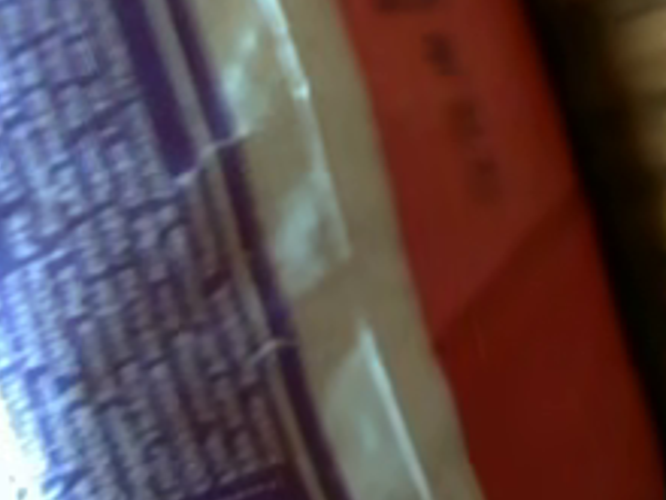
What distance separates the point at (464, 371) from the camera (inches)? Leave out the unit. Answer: 2.6
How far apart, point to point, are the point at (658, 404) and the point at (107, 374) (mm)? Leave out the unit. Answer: 50
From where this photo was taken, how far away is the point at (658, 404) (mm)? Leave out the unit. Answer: 86
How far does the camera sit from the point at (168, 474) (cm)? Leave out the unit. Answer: 6.3
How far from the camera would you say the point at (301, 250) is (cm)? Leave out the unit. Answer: 6.4
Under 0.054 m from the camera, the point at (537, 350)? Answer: no
